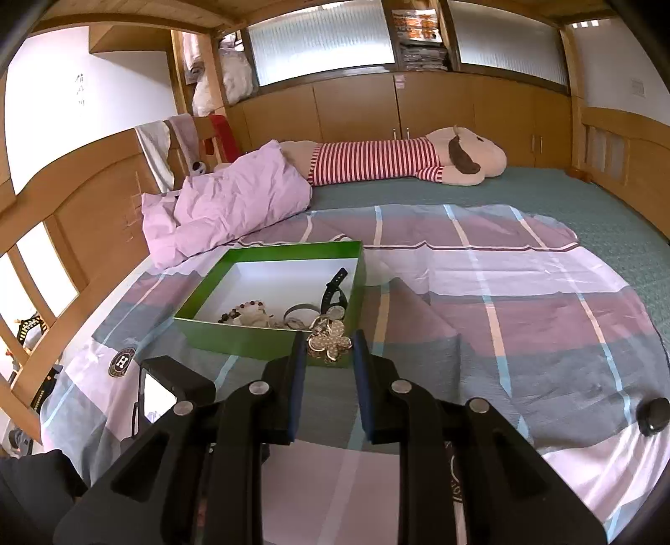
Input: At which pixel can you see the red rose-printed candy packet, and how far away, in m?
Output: I don't see the red rose-printed candy packet anywhere in the frame.
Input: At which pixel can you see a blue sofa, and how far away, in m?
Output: I can't spot any blue sofa.
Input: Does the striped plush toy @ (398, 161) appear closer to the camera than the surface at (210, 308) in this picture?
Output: no
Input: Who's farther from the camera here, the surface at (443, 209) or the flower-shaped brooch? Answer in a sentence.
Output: The surface at (443, 209) is farther.
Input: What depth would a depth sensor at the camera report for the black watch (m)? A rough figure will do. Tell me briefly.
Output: Maybe 0.43m.
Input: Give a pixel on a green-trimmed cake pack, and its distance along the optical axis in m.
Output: This photo doesn't show any green-trimmed cake pack.
